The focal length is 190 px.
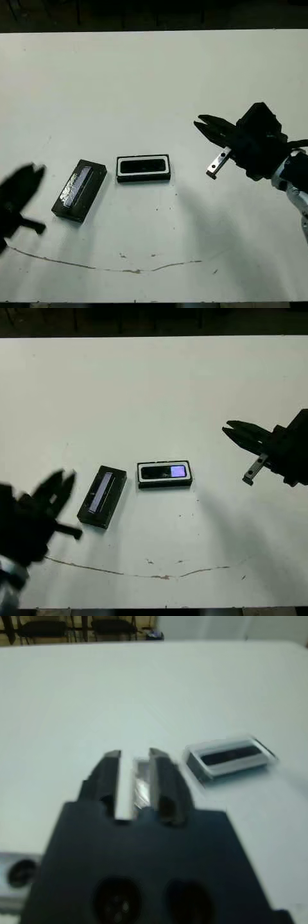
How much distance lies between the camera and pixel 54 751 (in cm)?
26.0

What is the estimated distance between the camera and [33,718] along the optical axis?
1.011 ft

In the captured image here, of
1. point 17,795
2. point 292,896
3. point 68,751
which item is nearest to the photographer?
point 292,896

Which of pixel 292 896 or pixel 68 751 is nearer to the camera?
pixel 292 896

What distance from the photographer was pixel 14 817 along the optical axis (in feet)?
0.61

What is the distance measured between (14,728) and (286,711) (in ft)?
1.69

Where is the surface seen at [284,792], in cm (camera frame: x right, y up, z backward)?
(16.2, -2.9, -25.3)

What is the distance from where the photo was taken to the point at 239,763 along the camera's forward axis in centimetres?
25.3

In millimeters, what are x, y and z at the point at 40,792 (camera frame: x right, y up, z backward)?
(-133, -27, -211)

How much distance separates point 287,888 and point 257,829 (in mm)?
57

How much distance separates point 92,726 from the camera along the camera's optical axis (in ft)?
1.01

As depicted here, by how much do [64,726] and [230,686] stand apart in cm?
39.1

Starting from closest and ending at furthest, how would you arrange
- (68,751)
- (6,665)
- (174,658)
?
1. (68,751)
2. (6,665)
3. (174,658)

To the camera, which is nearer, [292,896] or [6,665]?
[292,896]

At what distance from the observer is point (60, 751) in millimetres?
261

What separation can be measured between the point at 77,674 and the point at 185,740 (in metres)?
0.33

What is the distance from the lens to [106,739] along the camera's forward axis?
290 millimetres

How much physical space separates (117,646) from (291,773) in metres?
0.63

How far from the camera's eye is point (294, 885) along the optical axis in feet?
0.57

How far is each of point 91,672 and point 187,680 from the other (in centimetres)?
24.1

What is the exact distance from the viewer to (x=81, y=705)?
13.91 inches

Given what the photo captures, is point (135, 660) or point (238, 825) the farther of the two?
point (135, 660)

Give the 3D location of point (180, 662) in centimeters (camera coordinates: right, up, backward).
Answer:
(7.5, 31.3, -56.3)
